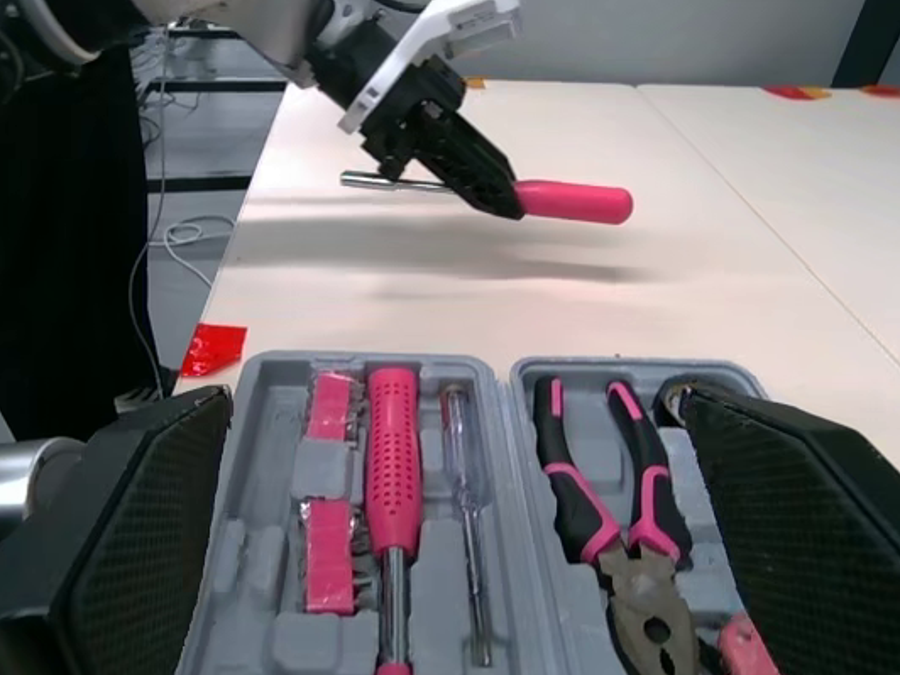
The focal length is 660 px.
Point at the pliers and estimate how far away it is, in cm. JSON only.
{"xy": [648, 614], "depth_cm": 21.9}
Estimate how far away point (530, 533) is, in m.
0.25
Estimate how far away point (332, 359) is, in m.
0.32
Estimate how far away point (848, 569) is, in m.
0.07
